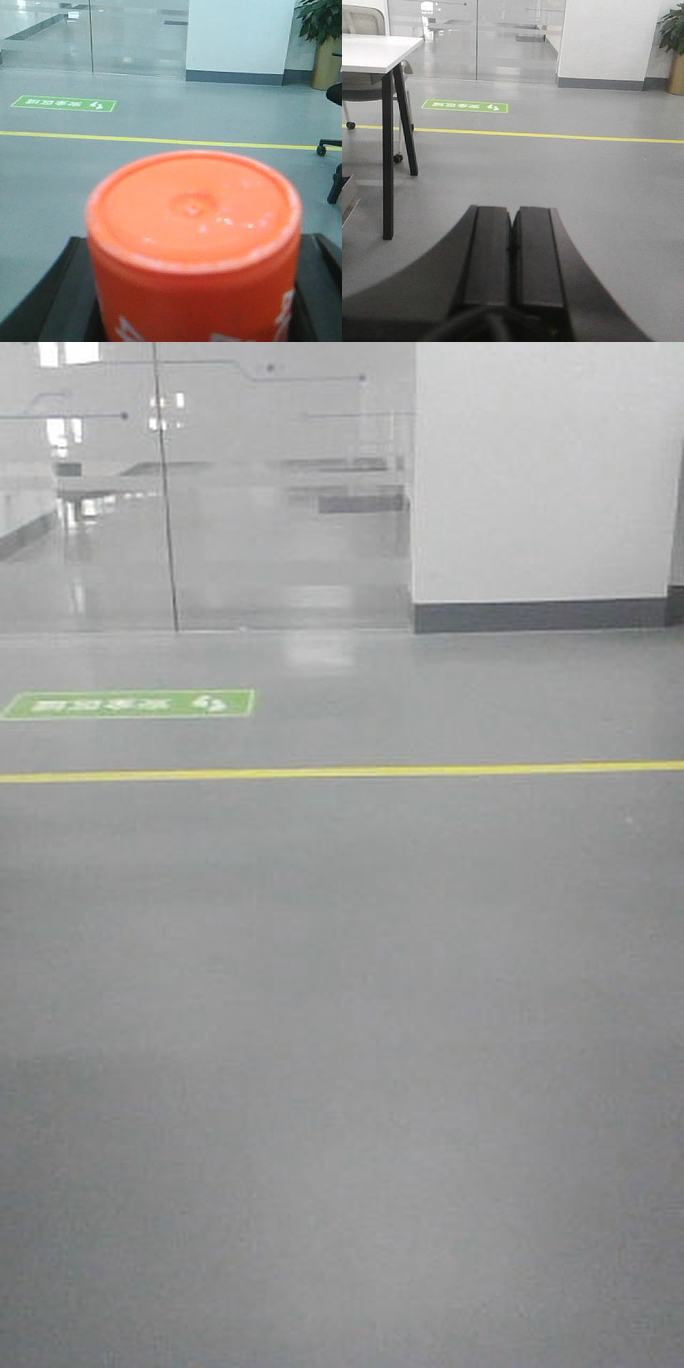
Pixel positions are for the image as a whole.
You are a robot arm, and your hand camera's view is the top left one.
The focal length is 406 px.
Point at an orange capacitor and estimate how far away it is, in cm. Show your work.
Location: (193, 223)
Endpoints: (90, 256), (297, 256)
Apparent size = 297 - 90 = 207 px
Physical size ≈ 3.8 cm
Depth = focal length * physical size / apparent size = 406 * 3.8 / 207 = 7.5 cm
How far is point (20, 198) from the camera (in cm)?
192.5
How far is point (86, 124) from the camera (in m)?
2.783
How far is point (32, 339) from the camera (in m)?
0.071
